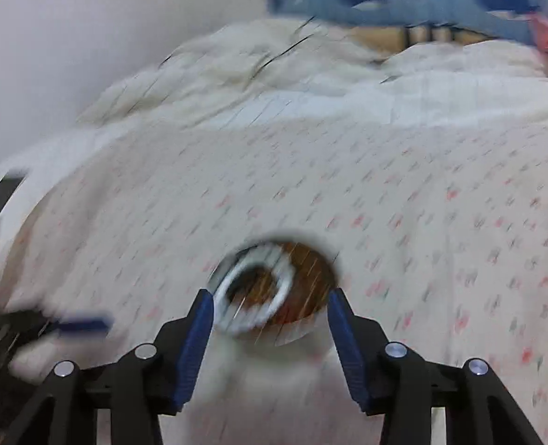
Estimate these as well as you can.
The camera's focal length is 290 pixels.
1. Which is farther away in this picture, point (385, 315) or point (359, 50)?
Point (359, 50) lies farther out.
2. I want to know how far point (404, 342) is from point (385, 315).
Estimated: 2.9 centimeters.
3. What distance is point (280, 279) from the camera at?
The camera is 20.6 centimeters from point (280, 279).
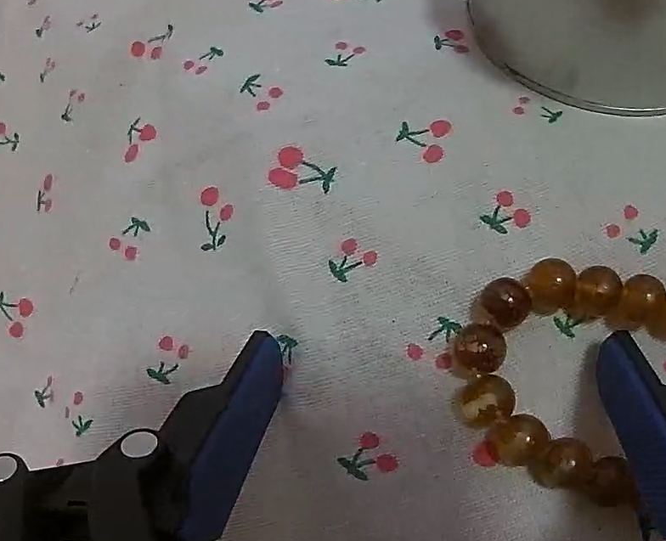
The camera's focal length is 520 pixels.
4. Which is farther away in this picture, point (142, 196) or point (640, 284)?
Point (142, 196) lies farther out.
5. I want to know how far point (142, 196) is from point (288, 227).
Estimated: 5.1 centimeters.
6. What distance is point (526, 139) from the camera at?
The camera is 13.1 centimeters from point (526, 139).
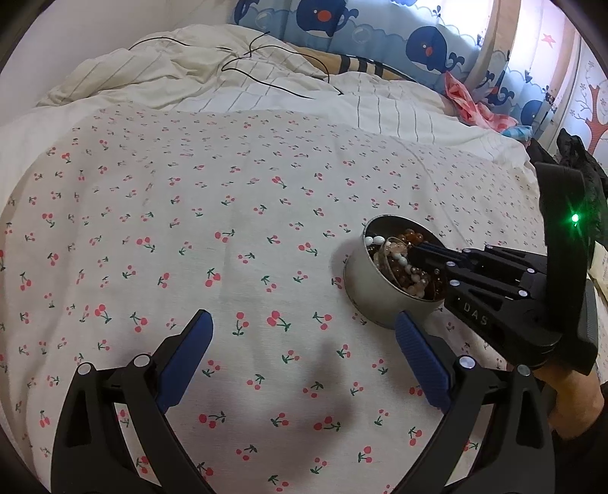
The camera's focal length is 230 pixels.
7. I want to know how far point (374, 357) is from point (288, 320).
Estimated: 7.3 centimeters.
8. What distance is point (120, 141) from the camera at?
The camera is 25.4 centimeters from point (120, 141).
